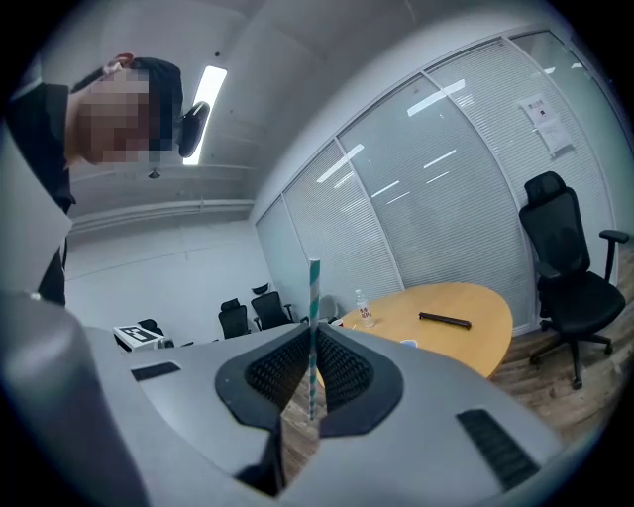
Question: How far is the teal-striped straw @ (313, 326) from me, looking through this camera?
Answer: It's roughly 101 millimeters from the lens.

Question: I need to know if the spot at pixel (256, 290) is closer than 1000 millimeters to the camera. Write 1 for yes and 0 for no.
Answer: 0

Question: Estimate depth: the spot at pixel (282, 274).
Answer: It's about 2516 millimeters away.

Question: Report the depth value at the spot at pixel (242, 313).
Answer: 2157 millimeters from the camera.

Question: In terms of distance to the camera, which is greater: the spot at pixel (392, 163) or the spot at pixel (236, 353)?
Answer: The spot at pixel (392, 163) is more distant.

